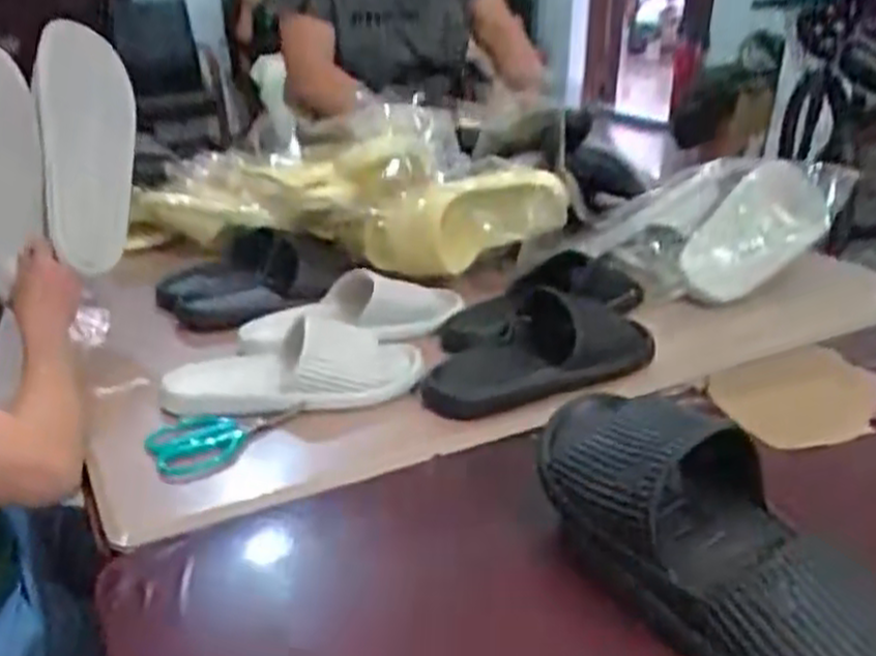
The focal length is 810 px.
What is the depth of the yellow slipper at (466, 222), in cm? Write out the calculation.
Opposite edges: (360, 242), (570, 203)
True size parallel to the image plane: about 26.6 cm
Size in the image = sqrt((570 - 360)^2 + (242 - 203)^2) = 214 px
Distance = focal length * true size / size in the image = 810 * 26.6 / 214 = 100.7 cm
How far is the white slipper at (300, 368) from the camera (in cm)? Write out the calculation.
Opposite edges: (162, 378), (424, 363)
True size parallel to the image plane: about 26.4 cm
Size in the image = sqrt((424 - 162)^2 + (378 - 363)^2) = 262 px
Distance = focal length * true size / size in the image = 810 * 26.4 / 262 = 81.6 cm
